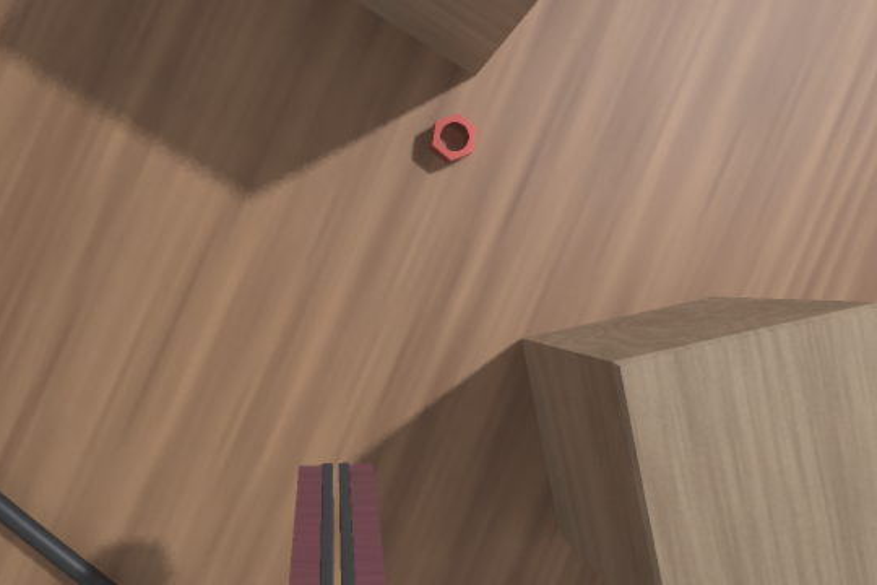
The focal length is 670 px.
How far does the cube at (715, 441) sit to either side of the jaws, in centimetres? Use a full sentence. Answer: The sideways correction needed to align the end effector with the cube at (715, 441) is 6.5 centimetres right.
In this wrist-cam shot, is the nut on the left or the right side of the fingers? Use a full sentence. Answer: To center on the nut, the arm must translate right.
in the cam frame, jaws up or down toward the nut
Use a full sentence. Answer: For the jaws to point directly at the nut, the camera frame direction is up.
Horizontally speaking, is the spot at (505, 335) right of the tool tip? Answer: Yes.
By how much should the gripper move forward to bring its tips level with the nut, in centimetres? Use a full sentence. Answer: The gripper's remaining advance to be level with the nut is 6.1 centimetres.
